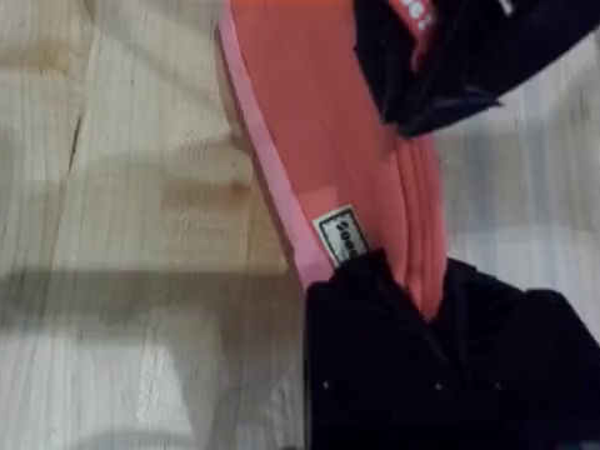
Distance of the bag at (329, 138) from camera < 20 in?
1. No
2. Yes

2.

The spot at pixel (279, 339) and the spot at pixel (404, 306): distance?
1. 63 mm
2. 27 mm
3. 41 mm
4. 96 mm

4.

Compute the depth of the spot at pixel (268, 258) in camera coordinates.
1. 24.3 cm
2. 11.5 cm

1.

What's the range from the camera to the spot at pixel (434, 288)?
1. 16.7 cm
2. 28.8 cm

1.

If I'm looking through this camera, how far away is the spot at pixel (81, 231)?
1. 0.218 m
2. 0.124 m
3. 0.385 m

1.

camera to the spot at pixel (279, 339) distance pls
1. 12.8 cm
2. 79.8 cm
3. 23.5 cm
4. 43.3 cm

3.

